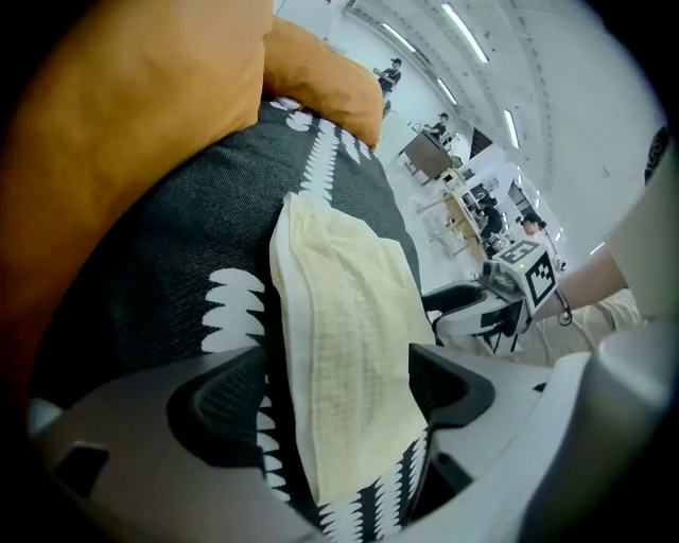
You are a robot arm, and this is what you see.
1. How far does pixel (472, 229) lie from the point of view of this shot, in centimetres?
141.4 cm
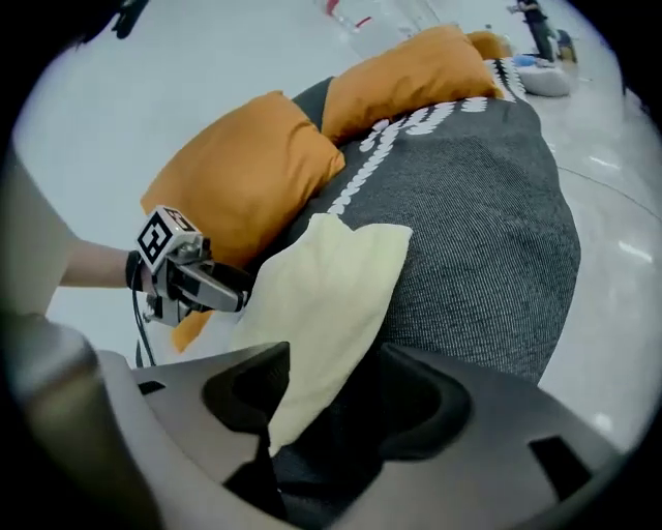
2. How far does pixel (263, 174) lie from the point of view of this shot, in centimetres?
29.2 cm
